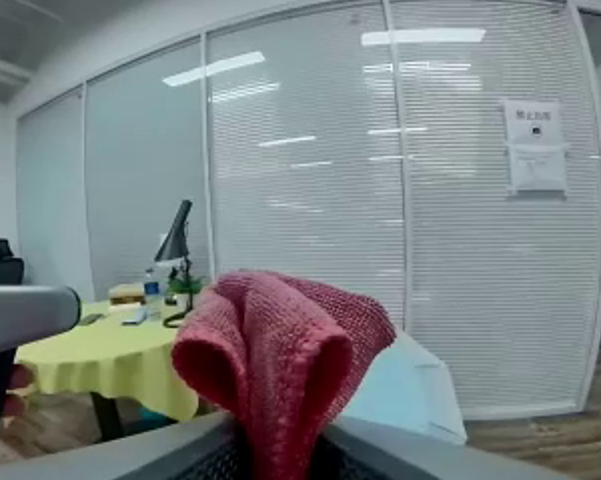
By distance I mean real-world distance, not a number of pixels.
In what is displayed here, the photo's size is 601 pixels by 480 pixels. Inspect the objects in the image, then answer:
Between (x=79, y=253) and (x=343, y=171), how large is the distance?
217.7cm

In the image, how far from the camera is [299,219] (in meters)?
1.74

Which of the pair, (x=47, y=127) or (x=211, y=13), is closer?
(x=211, y=13)

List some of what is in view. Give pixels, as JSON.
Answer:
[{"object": "red cloth", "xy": [279, 341]}]

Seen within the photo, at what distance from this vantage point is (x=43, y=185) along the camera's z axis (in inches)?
88.15

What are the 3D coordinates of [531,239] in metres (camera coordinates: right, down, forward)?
(1.279, -0.016, 1.471)

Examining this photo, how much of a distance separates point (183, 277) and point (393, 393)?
105.6cm

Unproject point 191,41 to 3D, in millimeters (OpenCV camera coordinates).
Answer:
(-742, -1410, 1837)

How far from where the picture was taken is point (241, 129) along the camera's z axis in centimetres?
178.7

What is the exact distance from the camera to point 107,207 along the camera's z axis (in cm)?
204.4

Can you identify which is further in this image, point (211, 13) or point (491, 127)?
point (211, 13)

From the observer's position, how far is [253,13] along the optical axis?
1.72 metres

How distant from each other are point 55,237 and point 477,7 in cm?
361.6

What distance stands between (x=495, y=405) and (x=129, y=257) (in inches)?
103.28

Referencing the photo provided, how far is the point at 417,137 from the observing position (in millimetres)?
1583

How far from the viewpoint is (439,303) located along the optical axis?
158.8 centimetres

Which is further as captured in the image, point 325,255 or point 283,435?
point 325,255

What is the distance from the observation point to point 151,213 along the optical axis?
1.95m
